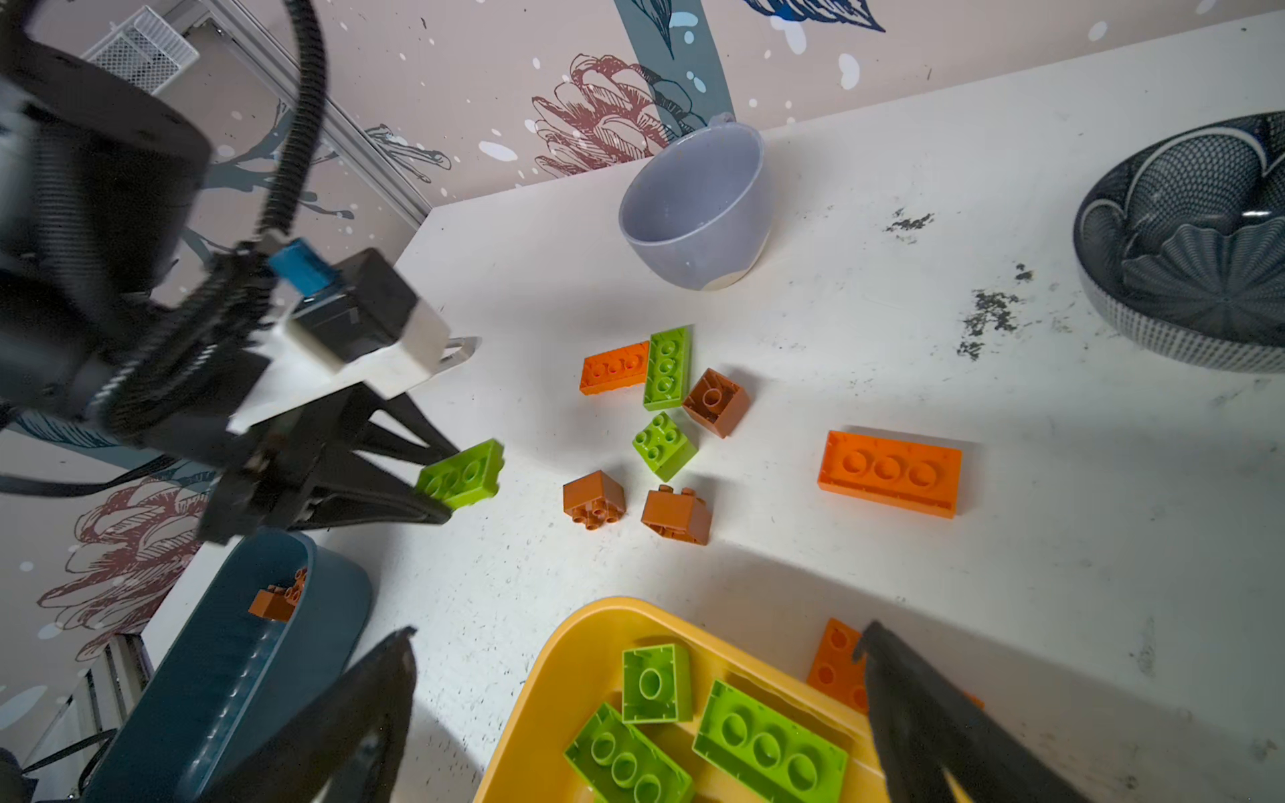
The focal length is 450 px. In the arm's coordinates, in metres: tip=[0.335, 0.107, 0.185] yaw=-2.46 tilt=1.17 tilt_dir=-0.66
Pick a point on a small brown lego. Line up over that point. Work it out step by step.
Small brown lego: at (675, 514)
Going straight down, the gripper lands at: (799, 708)
Error right in the image ~ -0.047 m
Error up in the image ~ 0.090 m
Image right, in the arm's axes = (cos(yaw), sin(yaw)) = (cos(-2.46), sin(-2.46)) = (-0.777, -0.630)
Image up, in the arm's axes = (-sin(yaw), cos(yaw)) = (0.630, -0.777)
Move = error right * image right + error up * image up = -0.047 * (-0.777, -0.630) + 0.090 * (0.630, -0.777) = (0.093, -0.040) m
Goal = tip + move = (0.335, 0.107) + (0.093, -0.040) = (0.428, 0.067) m
Length of the move = sqrt(0.093**2 + (-0.040)**2) = 0.101 m
Lined up before moving (within 0.02 m)? 0.101 >= 0.02, so no
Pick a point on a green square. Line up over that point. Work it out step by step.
Green square: at (658, 667)
Going straight down, the gripper lands at: (799, 708)
Error right in the image ~ -0.067 m
Error up in the image ~ 0.019 m
Image right, in the arm's axes = (cos(yaw), sin(yaw)) = (cos(-2.46), sin(-2.46)) = (-0.777, -0.630)
Image up, in the arm's axes = (-sin(yaw), cos(yaw)) = (0.630, -0.777)
Move = error right * image right + error up * image up = -0.067 * (-0.777, -0.630) + 0.019 * (0.630, -0.777) = (0.064, 0.027) m
Goal = tip + move = (0.335, 0.107) + (0.064, 0.027) = (0.399, 0.134) m
Length of the move = sqrt(0.064**2 + 0.027**2) = 0.069 m
Lined up before moving (within 0.02 m)? 0.069 >= 0.02, so no
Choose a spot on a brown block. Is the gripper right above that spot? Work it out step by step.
Brown block: at (716, 405)
Going straight down, the gripper lands at: (799, 708)
Error right in the image ~ -0.018 m
Error up in the image ~ 0.157 m
Image right, in the arm's axes = (cos(yaw), sin(yaw)) = (cos(-2.46), sin(-2.46)) = (-0.777, -0.630)
Image up, in the arm's axes = (-sin(yaw), cos(yaw)) = (0.630, -0.777)
Move = error right * image right + error up * image up = -0.018 * (-0.777, -0.630) + 0.157 * (0.630, -0.777) = (0.113, -0.111) m
Goal = tip + move = (0.335, 0.107) + (0.113, -0.111) = (0.448, -0.004) m
Length of the move = sqrt(0.113**2 + (-0.111)**2) = 0.158 m
Lined up (within 0.02 m)? 0.158 >= 0.02, so no
